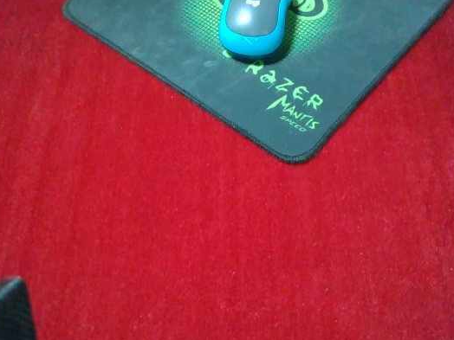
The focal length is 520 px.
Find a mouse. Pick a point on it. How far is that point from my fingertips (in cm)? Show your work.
Where the fingertips would meet: pixel (246, 308), depth ≈ 12.4 cm
Mouse: pixel (257, 0), depth ≈ 42.9 cm
Ahead = object depth - fingertip depth = 42.9 - 12.4 = 30.5 cm
Right of the fingertips ≈ 1.8 cm
Down from the fingertips ≈ -17.6 cm
Distance = √(ahead² + right² + down²) = √(30.5² + 1.8² + (-17.6)²) = 35.3 cm
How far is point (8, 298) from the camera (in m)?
0.099
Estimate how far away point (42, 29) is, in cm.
47.1
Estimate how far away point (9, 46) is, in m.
0.462
